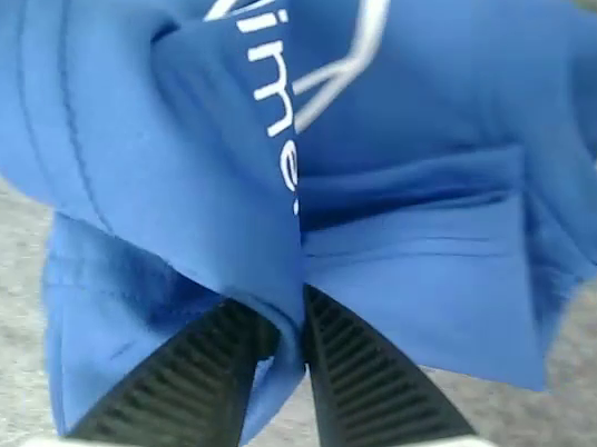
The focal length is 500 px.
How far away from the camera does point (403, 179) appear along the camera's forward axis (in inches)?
6.13

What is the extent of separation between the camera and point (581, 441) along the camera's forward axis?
224 mm

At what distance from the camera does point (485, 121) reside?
0.15 metres

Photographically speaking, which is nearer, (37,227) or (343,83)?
(343,83)

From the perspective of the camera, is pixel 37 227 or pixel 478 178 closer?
pixel 478 178

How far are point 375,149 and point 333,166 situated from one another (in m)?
0.01

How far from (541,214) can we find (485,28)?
5.9cm

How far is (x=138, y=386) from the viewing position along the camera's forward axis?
92mm

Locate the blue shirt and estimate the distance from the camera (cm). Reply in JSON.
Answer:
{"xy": [400, 190], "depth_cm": 15.8}

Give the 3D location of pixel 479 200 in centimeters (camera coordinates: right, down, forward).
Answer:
(5.6, -0.7, 15.4)

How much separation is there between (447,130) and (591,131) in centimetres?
4.3

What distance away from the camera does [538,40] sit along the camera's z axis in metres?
0.14

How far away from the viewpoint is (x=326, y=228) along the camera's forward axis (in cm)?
16.3

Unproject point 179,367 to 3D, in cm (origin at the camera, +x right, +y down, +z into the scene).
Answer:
(-2.3, 2.8, 9.8)

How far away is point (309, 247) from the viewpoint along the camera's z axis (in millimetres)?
163

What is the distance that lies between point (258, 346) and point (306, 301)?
16 millimetres

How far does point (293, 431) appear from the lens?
23.1 cm

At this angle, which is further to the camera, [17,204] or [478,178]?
[17,204]
